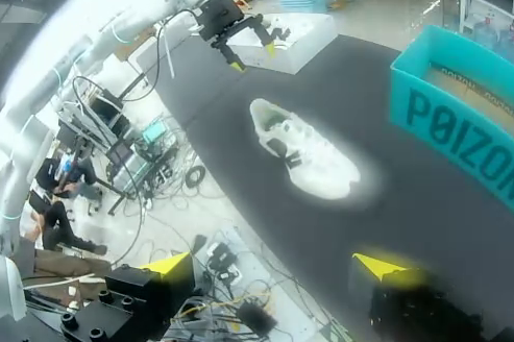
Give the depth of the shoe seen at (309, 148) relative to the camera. 41.6 centimetres
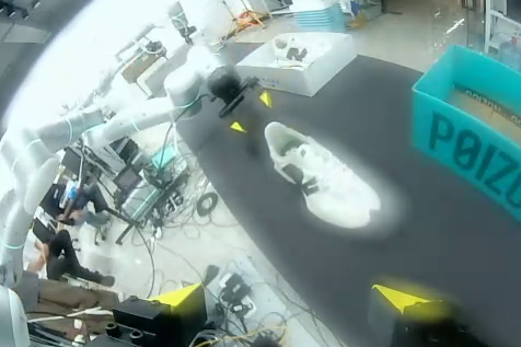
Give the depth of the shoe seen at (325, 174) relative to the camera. 41.7 centimetres
